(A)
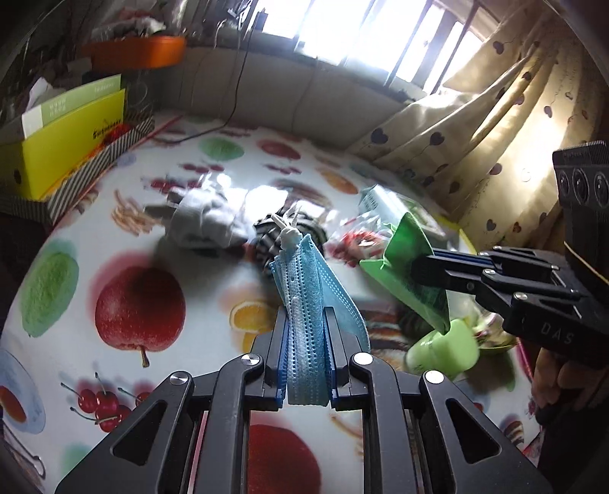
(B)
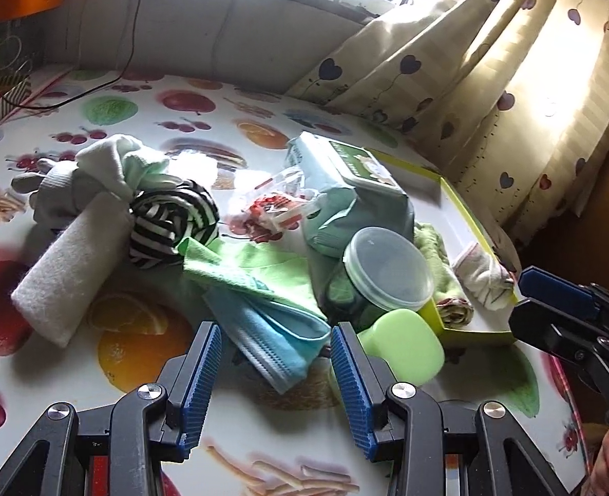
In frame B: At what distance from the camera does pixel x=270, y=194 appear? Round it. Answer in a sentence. I'd say 27 centimetres.
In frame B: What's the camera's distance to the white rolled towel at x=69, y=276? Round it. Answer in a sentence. It's roughly 15 centimetres from the lens.
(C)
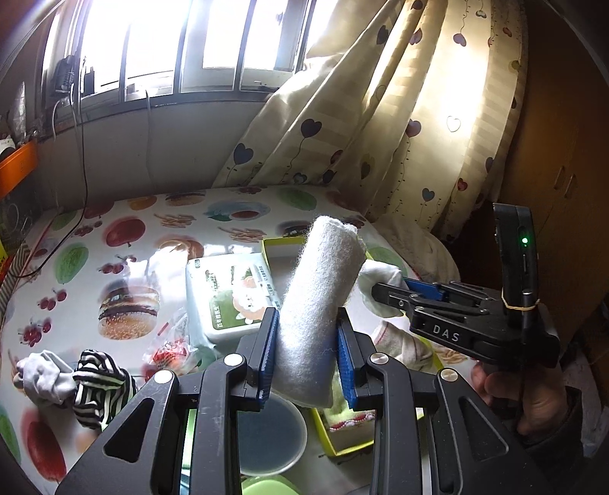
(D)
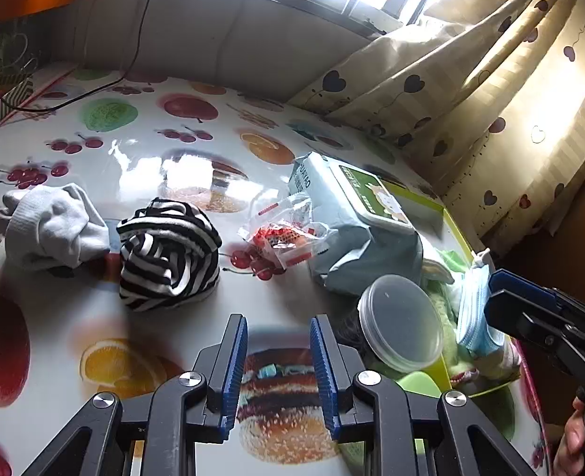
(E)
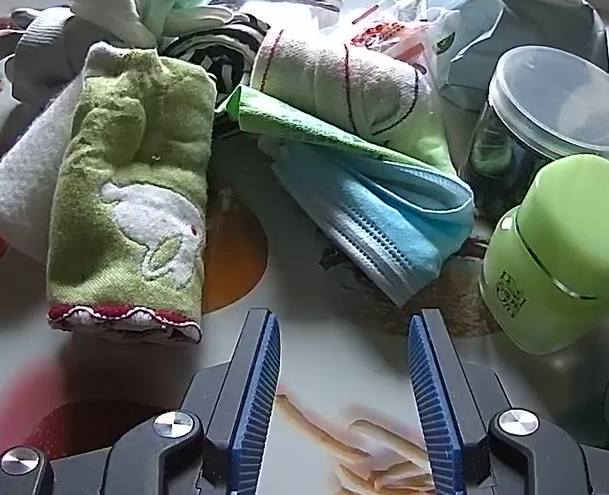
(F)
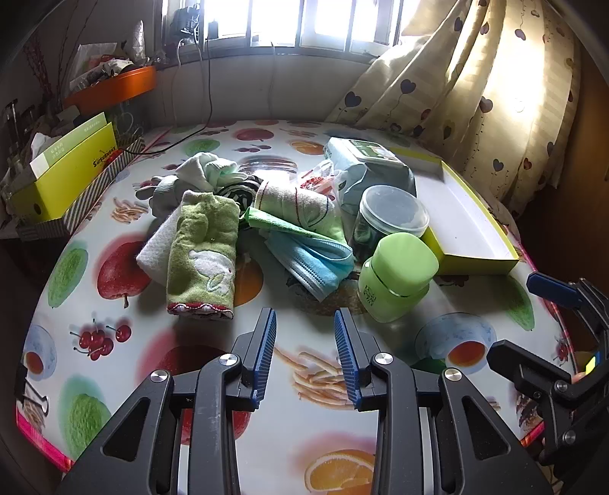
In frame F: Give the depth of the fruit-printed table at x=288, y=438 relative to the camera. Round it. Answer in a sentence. It's 12 centimetres away.
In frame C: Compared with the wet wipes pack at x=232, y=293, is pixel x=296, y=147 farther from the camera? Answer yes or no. yes
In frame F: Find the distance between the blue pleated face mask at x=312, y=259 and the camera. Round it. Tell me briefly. Maybe 20 centimetres.
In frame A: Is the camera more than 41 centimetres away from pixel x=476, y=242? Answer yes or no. yes
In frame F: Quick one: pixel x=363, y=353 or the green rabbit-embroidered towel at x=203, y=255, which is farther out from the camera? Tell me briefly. The green rabbit-embroidered towel at x=203, y=255, by depth.
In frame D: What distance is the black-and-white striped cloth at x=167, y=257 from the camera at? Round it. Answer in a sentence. It's roughly 17 centimetres from the lens.
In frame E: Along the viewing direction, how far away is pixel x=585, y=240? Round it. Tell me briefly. About 14 centimetres from the camera.
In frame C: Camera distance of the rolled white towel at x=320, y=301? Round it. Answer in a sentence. I'd estimate 11 centimetres.
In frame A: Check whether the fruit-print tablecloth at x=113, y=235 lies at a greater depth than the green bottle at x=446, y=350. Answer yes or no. yes
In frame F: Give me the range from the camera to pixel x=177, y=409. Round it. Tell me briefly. Maybe 6 centimetres.
